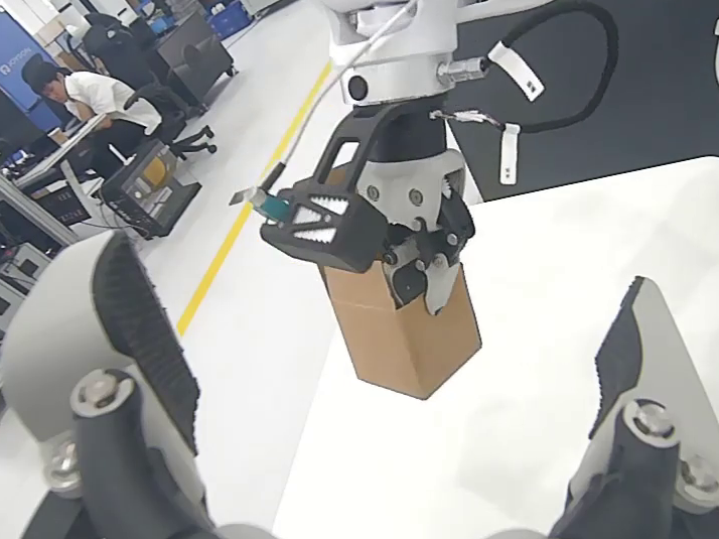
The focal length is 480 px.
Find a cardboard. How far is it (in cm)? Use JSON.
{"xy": [409, 351], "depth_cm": 37.2}
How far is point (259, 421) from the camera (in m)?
1.678
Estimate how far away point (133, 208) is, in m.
2.928
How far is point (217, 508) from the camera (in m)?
1.523
